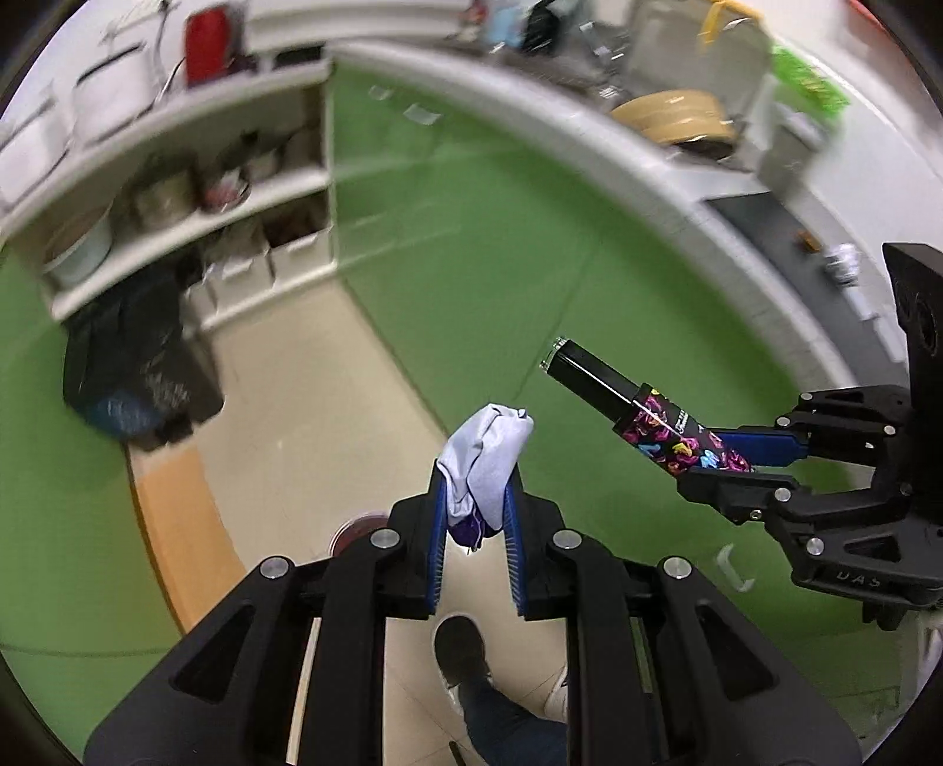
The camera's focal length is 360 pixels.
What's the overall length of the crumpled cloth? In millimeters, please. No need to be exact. 45 millimeters end to end.
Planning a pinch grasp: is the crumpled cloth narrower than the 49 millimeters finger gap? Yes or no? yes
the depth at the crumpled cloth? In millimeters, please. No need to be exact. 107 millimeters, roughly.
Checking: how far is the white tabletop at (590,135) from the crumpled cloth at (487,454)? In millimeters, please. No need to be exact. approx 289 millimeters
